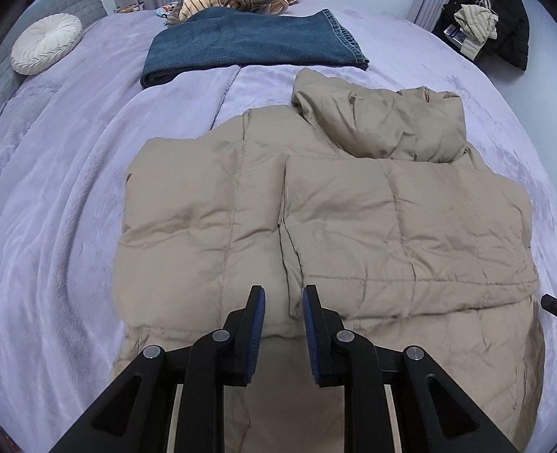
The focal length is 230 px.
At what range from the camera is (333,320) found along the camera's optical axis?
0.086m

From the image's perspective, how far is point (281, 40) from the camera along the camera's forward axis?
13.34 inches

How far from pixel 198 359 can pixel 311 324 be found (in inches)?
1.80

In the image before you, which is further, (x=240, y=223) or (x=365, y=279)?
(x=240, y=223)

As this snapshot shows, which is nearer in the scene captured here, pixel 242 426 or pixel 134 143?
pixel 242 426

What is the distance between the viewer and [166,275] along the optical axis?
0.149 meters

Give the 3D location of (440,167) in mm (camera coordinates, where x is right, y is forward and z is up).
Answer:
(174, 198, 65)

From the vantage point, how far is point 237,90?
29.7cm

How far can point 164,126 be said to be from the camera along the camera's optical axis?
0.255m

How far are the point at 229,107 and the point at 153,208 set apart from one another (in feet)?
0.629

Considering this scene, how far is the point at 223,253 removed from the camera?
0.165 metres

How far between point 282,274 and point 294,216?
47mm

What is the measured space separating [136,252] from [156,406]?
0.442ft

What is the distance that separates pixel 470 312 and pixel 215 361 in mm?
238

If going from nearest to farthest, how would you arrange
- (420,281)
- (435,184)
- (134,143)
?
(420,281), (435,184), (134,143)

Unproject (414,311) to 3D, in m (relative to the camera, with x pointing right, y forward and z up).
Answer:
(0.110, 0.152, -0.067)

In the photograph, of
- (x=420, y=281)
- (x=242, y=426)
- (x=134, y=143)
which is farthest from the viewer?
(x=134, y=143)

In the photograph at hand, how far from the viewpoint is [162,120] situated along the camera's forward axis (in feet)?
0.849

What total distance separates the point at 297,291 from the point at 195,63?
1.288 feet

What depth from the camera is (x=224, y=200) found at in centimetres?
18.0

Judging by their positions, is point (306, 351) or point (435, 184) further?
point (435, 184)

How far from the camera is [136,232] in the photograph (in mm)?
157

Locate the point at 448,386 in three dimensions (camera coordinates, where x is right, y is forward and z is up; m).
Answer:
(0.051, 0.041, -0.047)
